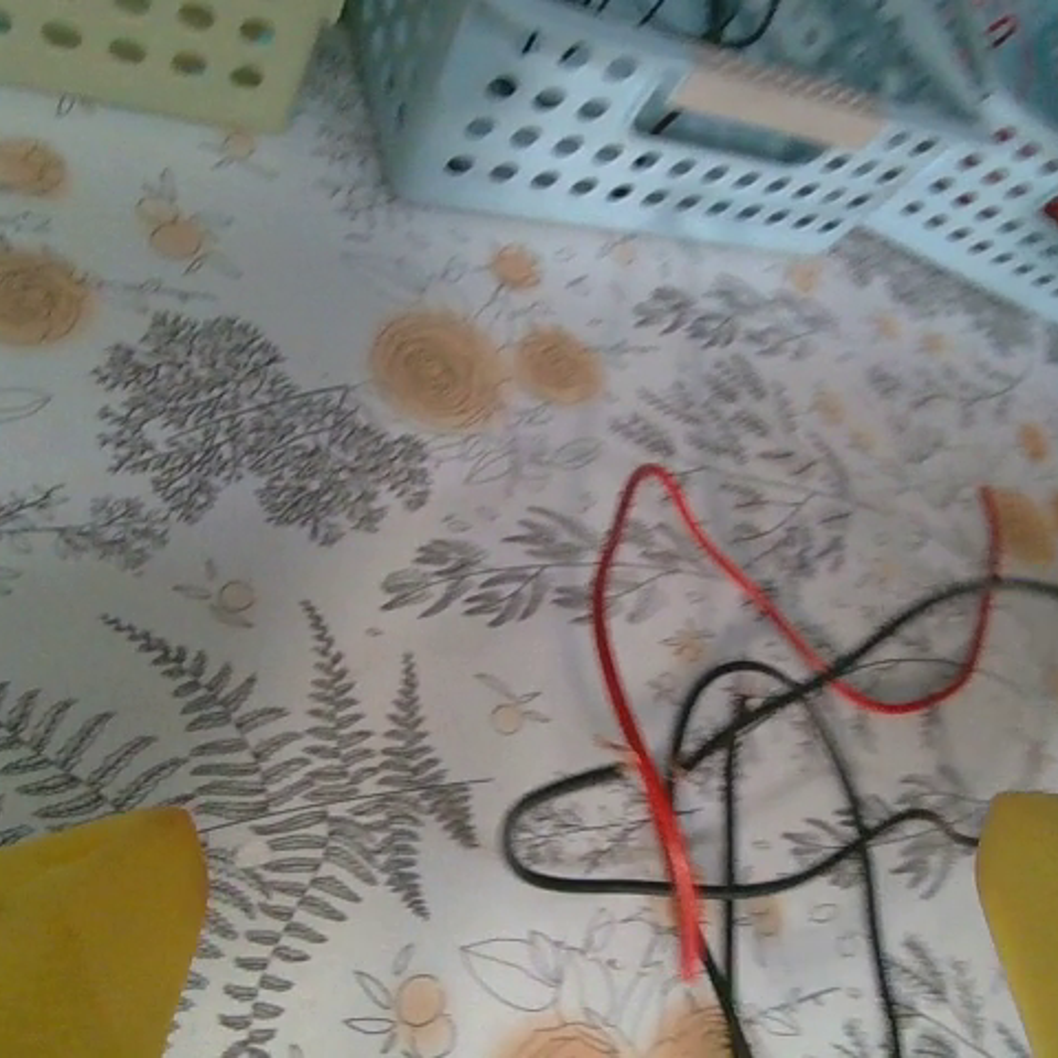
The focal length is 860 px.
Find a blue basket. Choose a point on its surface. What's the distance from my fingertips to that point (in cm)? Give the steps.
Where the fingertips would meet: pixel (590, 844), depth ≈ 9.4 cm
Blue basket: pixel (530, 109), depth ≈ 24.0 cm
Ahead = object depth − fingertip depth = 24.0 − 9.4 = 14.6 cm
Right of the fingertips ≈ -1.4 cm
Down from the fingertips ≈ -15.3 cm
Total distance = √(ahead² + right² + down²) = √(14.6² + (-1.4)² + (-15.3)²) = 21.2 cm
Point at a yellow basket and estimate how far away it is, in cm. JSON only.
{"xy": [201, 60], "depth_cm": 22.7}
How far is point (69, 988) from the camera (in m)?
0.072
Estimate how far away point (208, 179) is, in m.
0.242
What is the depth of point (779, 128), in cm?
25.7
